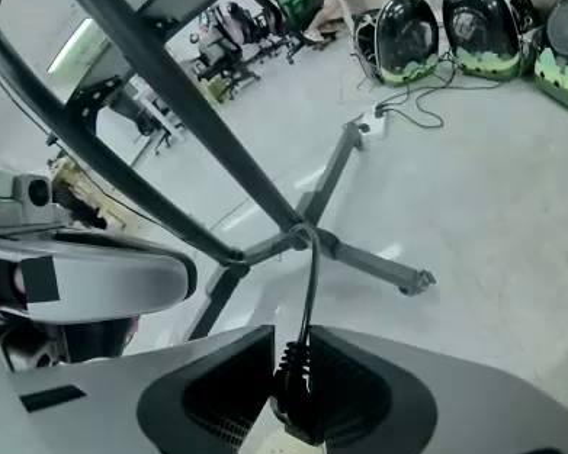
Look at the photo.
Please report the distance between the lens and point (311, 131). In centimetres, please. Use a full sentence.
In camera coordinates, point (311, 131) has a depth of 102.6 centimetres.
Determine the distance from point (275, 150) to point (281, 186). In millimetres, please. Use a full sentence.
Measured point to point, point (275, 150) and point (281, 186) are 318 millimetres apart.
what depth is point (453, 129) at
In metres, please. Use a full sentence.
The z-distance from the camera to point (453, 129) is 0.588 metres.
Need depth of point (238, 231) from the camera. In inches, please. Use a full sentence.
Relative to the camera, point (238, 231) sits at a depth of 33.8 inches.
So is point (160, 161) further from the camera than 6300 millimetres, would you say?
No
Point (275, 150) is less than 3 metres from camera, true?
Yes
